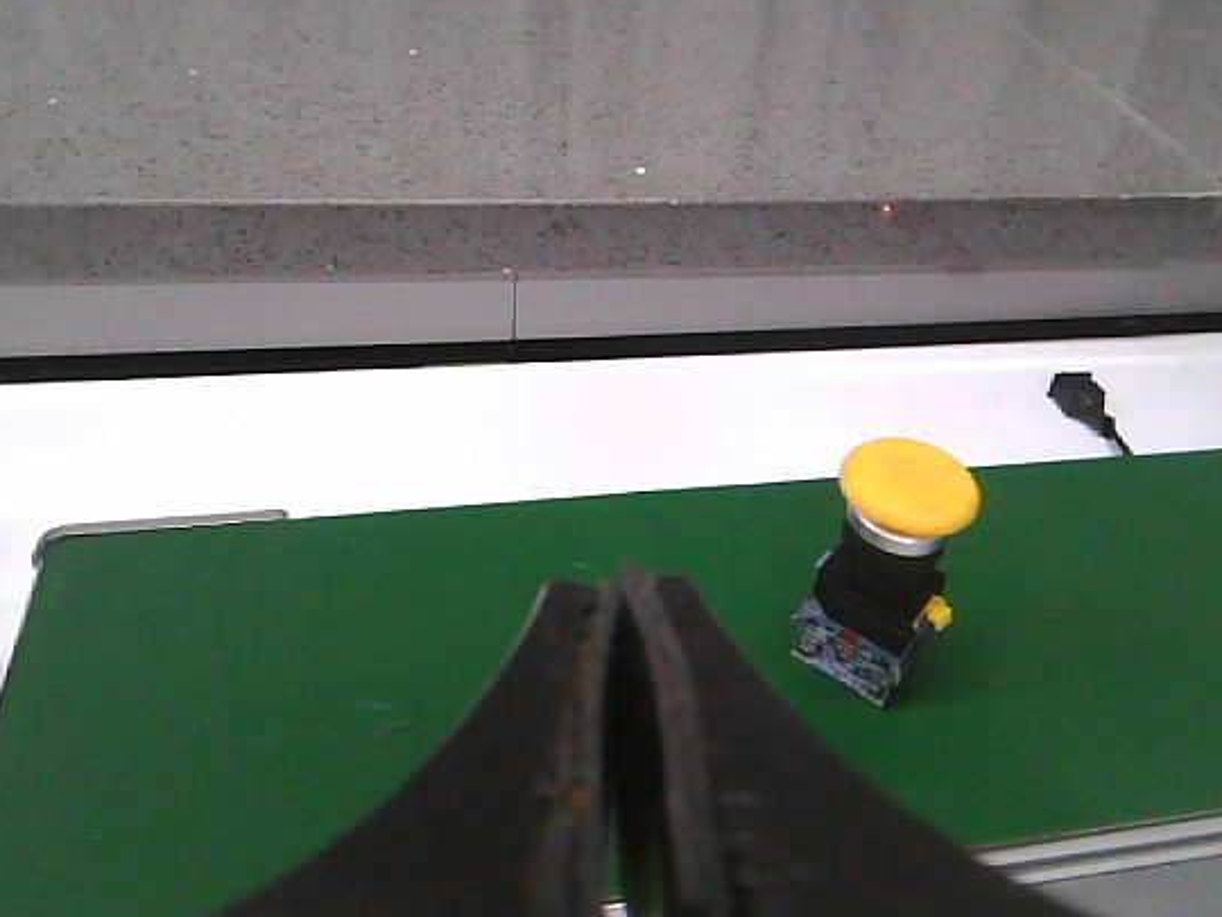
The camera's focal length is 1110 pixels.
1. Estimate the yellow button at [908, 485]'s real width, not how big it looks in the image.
38 mm
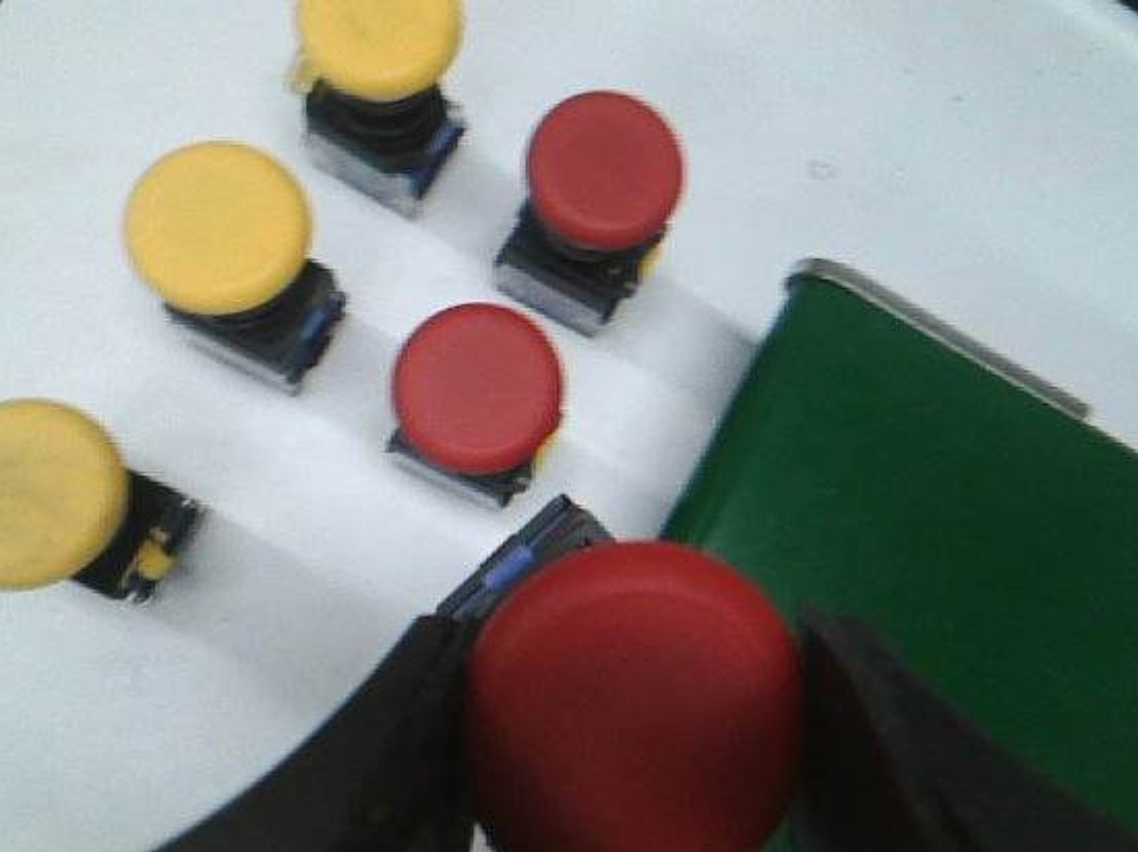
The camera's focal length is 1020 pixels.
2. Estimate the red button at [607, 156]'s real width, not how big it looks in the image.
36 mm
